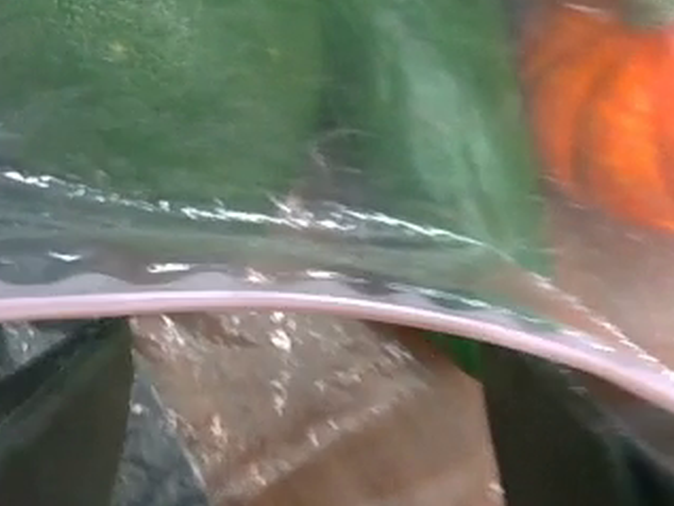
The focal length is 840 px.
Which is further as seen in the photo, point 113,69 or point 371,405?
point 371,405

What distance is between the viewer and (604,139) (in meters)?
0.195

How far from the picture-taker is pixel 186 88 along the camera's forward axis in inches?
6.80

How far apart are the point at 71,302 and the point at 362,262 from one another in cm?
6.1

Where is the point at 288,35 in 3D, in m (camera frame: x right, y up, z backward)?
(-0.011, 0.047, -0.179)

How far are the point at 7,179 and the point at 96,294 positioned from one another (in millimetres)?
31

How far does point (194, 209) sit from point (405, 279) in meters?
0.048

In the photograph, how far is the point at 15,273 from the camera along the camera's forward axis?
16.5cm

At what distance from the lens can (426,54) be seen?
184mm

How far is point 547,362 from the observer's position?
0.390 ft

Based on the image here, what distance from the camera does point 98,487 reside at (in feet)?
0.412

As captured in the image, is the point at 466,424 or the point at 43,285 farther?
the point at 466,424

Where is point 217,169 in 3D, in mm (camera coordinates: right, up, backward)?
(-25, 18, -176)

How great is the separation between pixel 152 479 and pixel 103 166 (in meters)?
0.067

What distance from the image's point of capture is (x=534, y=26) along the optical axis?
0.190 m

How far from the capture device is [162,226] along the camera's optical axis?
172 millimetres

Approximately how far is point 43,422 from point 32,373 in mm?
14

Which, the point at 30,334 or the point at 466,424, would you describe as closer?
the point at 30,334

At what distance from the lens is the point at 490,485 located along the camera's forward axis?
0.196m

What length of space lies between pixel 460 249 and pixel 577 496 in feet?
0.307

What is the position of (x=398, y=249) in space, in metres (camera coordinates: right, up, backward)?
(0.013, 0.001, -0.184)
